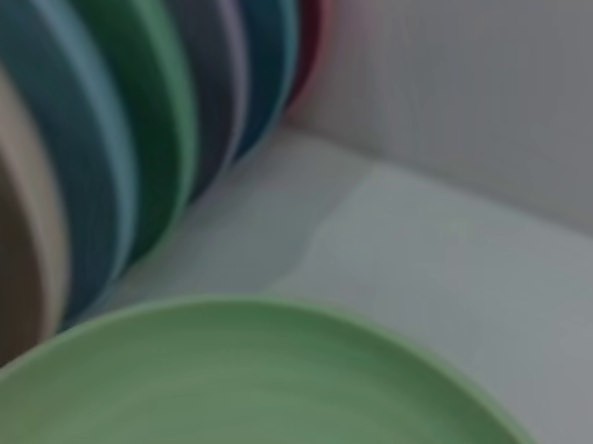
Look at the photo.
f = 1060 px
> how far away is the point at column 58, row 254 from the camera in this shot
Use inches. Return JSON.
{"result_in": 14.1}
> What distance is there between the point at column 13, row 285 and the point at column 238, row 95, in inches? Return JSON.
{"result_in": 4.7}
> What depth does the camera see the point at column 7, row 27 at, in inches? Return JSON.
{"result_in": 13.7}
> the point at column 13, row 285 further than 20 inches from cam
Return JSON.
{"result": false}
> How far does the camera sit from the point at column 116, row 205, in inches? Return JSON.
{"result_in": 14.8}
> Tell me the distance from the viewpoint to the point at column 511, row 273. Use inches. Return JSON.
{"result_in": 18.4}
